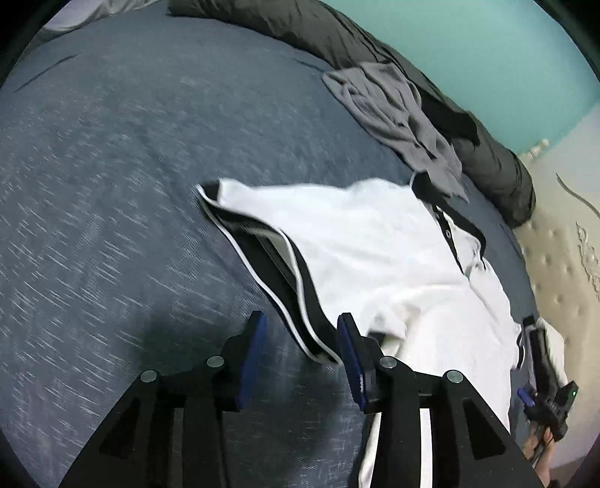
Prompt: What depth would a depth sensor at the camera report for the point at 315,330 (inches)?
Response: ~5.4 in

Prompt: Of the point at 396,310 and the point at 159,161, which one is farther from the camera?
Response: The point at 396,310

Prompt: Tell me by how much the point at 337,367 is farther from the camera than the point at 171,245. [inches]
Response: ~1.0 in

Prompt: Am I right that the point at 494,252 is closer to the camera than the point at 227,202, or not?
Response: No

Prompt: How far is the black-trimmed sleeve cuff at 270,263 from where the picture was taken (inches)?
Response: ~6.0 in

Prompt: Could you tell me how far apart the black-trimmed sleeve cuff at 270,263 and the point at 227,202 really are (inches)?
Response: ~2.0 in

